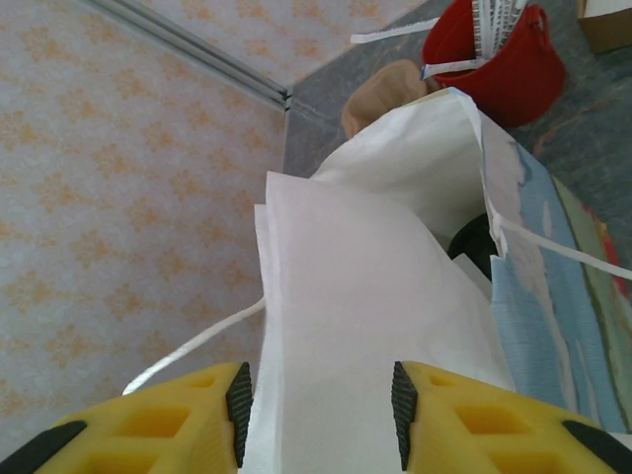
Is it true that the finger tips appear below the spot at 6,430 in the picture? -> no
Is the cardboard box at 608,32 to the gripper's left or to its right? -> right
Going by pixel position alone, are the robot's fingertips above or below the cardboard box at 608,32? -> below
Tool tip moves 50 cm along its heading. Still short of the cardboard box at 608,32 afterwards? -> no
